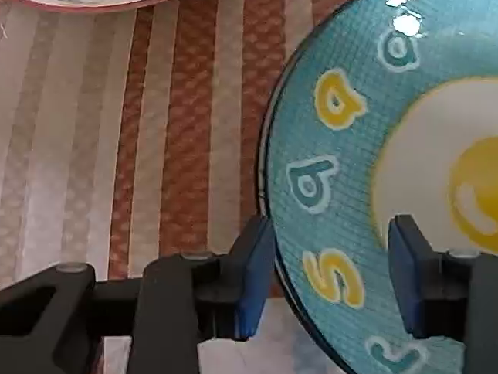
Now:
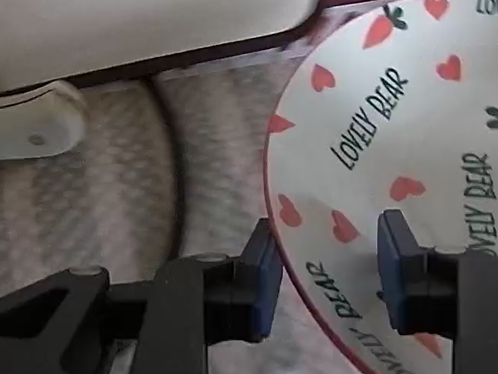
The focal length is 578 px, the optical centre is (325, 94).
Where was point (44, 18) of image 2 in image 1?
out of view
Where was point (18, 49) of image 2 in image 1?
out of view
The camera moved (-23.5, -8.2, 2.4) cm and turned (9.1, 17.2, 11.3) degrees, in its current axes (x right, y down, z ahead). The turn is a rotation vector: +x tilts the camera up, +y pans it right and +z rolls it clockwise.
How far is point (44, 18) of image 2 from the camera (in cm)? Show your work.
Same point in image 1: out of view, so can't triangulate
Depth by eye ≈ 23.8 cm
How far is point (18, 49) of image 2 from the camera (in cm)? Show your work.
Same point in image 1: out of view, so can't triangulate
Depth by eye ≈ 24.1 cm
